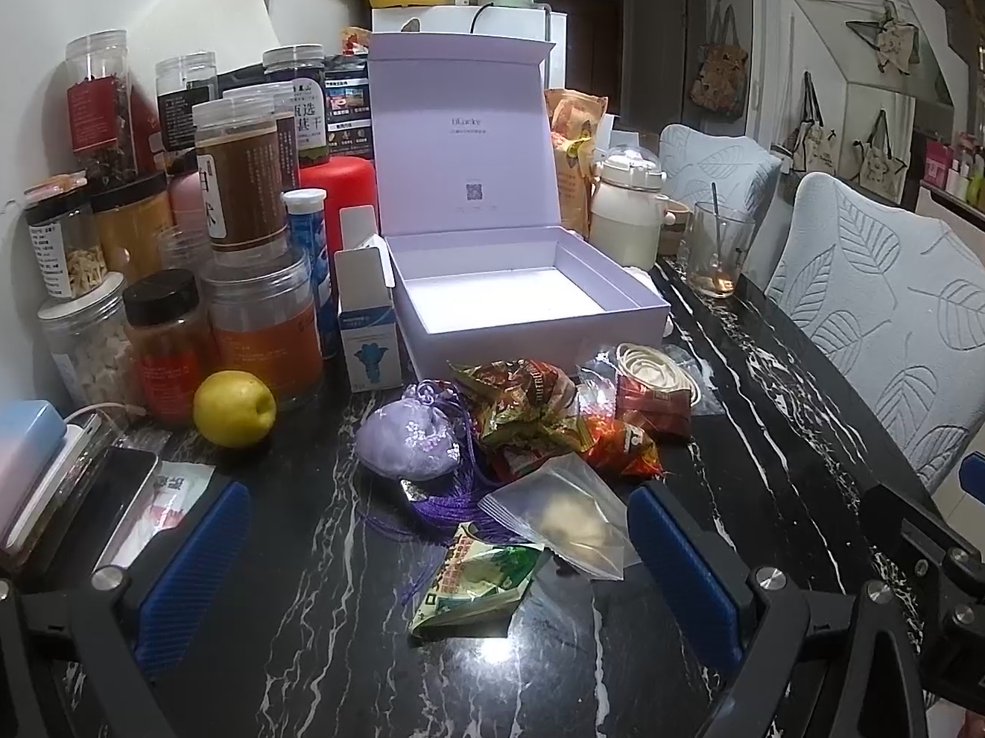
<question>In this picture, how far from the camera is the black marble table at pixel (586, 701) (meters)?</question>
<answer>0.156 m</answer>
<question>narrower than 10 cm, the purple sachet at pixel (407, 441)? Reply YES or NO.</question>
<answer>YES</answer>
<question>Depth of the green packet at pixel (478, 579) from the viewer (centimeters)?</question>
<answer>20.4 cm</answer>
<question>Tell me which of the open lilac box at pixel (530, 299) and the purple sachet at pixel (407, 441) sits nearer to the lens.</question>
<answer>the purple sachet</answer>
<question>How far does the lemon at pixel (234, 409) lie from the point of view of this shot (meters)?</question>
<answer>0.275 m</answer>
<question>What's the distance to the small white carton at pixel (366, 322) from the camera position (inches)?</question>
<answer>12.9 in</answer>
